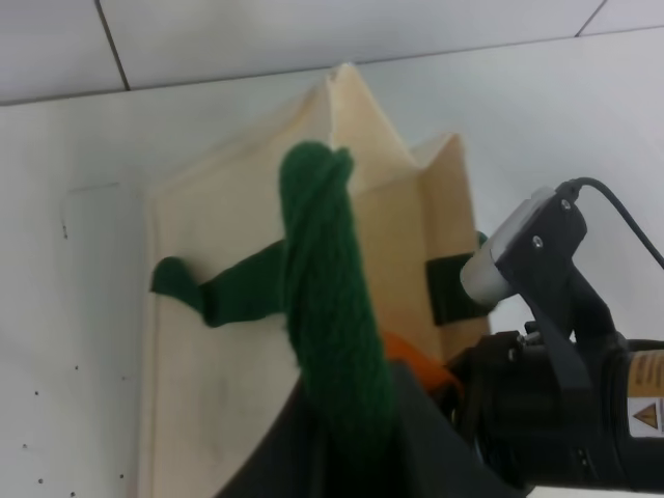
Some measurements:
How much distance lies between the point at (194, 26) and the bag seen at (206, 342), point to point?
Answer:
8.9 in
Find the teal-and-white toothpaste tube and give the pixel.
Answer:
There isn't a teal-and-white toothpaste tube in this view.
